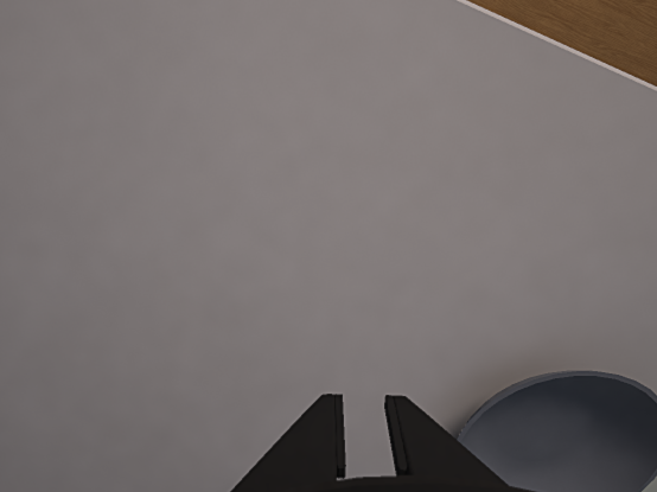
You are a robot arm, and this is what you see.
Q1. What's the depth of the bowl at (x=574, y=436) in this frame? A rough figure will do. Reply in plain English.
A1. 257 mm or so.

Q2. What's the depth of point (x=607, y=210) in this frame? A rough figure will do. Reply in plain English.
A2. 210 mm or so.

Q3. What's the depth of point (x=568, y=274) in this frame? A rough figure will do. Reply in plain English.
A3. 222 mm or so.

